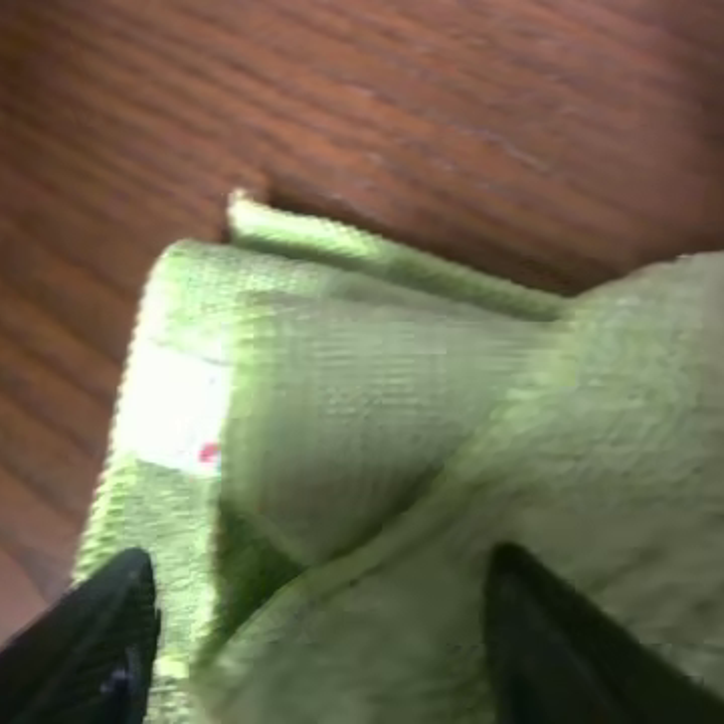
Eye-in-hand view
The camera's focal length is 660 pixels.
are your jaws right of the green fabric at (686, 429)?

no

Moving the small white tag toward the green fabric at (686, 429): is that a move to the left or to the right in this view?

right

